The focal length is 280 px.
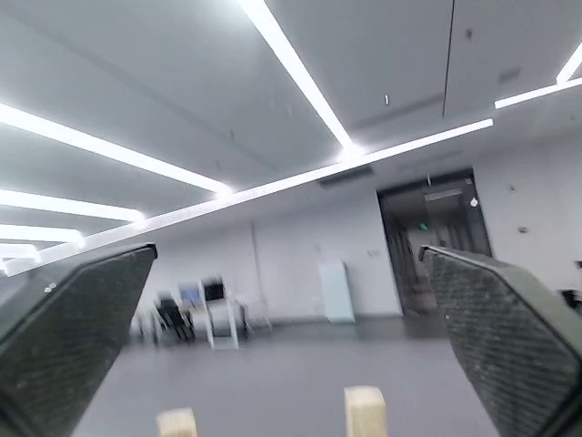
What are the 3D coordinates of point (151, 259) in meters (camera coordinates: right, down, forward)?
(-0.046, 0.009, 0.093)

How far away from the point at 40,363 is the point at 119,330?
0.024 m

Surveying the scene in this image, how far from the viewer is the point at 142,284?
0.088 meters

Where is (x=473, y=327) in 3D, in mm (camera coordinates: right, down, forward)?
(46, 23, 69)

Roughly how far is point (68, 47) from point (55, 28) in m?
0.148

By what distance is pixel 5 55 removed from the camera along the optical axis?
70.24 inches

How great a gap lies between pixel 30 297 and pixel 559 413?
101mm

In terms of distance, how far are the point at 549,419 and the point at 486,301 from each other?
24 mm

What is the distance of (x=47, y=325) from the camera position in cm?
5.3

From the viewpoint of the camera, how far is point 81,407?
60 millimetres

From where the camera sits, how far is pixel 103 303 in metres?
0.068

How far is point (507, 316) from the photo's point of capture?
58mm

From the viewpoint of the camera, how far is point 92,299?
0.212ft

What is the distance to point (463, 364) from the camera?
0.075 metres

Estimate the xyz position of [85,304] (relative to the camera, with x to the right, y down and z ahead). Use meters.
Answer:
(-0.046, 0.016, 0.062)

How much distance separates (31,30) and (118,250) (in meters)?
2.564

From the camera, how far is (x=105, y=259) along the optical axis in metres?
0.070
